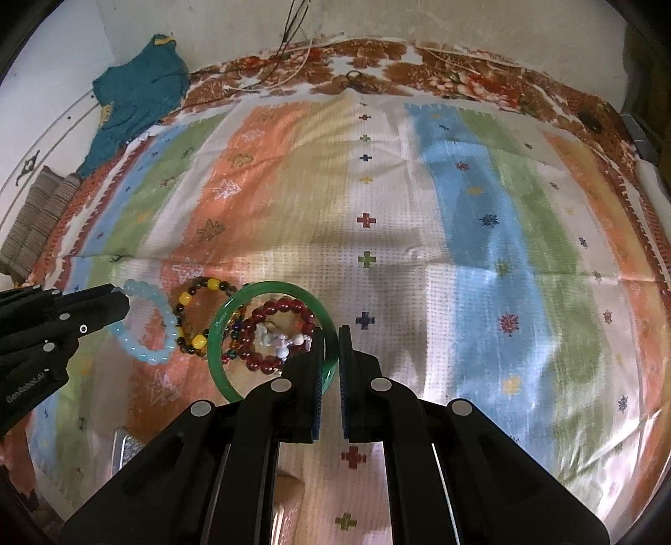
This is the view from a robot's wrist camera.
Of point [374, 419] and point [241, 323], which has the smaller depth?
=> It looks like point [374, 419] is nearer.
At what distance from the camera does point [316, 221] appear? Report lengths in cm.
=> 27.3 centimetres or so.
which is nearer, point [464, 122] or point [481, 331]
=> point [481, 331]
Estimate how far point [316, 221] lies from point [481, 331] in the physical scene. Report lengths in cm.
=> It's about 19.9 centimetres.
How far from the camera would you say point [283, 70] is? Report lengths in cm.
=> It's about 53.4 centimetres away.
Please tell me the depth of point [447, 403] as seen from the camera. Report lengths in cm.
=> Maybe 17.5 centimetres.
